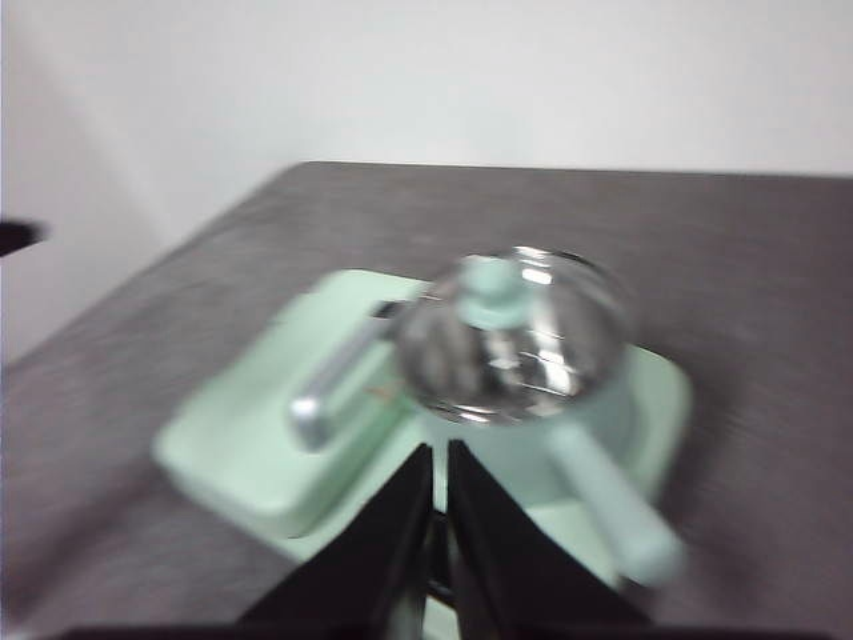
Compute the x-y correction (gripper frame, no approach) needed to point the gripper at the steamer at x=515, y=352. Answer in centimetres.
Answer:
5.2 right; 9.6 down
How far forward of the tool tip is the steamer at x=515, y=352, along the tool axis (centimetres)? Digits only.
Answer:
26.4
